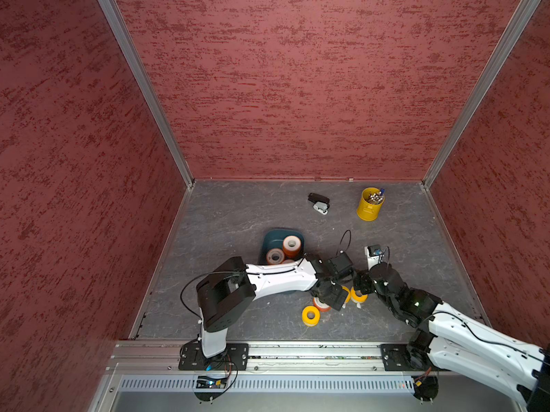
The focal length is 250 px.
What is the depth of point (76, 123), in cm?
63.1
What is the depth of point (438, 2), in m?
0.715
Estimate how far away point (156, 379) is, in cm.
99.7
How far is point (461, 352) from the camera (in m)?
0.587
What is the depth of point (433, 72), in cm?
86.7
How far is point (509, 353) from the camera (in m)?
0.457
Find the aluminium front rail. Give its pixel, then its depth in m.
(136, 358), 0.768 m
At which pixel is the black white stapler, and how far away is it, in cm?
(321, 205), 109.3 cm
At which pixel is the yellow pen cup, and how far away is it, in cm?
(372, 199), 94.4 cm
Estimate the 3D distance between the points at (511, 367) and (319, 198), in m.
0.799
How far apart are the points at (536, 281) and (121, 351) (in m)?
1.249
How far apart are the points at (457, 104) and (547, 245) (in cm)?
58.0
